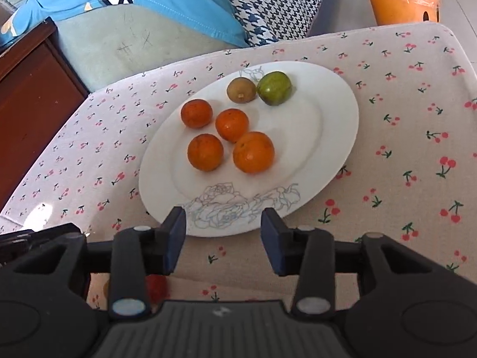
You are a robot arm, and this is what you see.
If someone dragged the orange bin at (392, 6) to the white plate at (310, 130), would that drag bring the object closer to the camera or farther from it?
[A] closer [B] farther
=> A
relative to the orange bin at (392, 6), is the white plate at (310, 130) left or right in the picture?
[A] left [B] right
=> A
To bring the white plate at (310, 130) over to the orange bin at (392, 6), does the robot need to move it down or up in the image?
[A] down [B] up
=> B
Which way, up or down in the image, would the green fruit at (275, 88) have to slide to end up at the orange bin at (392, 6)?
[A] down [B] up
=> B
